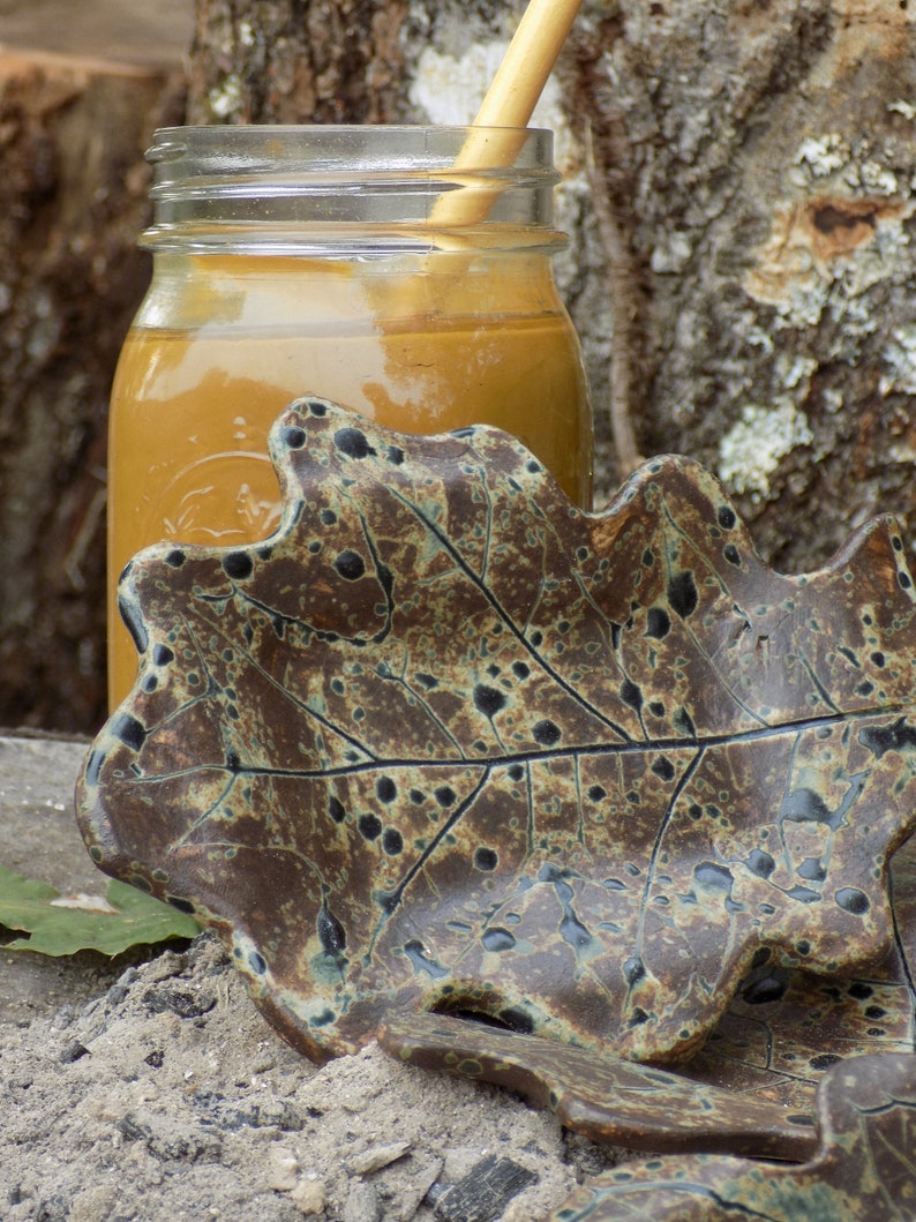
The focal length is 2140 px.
In the real world, the longest dimension of the jar rim at (x=350, y=182) is about 7.0 cm.
Seen from the camera, the glass mason jar at (x=329, y=322) lies at a depth of 36.3 cm.
The width across the glass mason jar at (x=329, y=322) works out to 8.8 cm.
The distance from the jar rim at (x=350, y=182) to the glass mason jar at (x=329, y=322) is 2.4 cm.
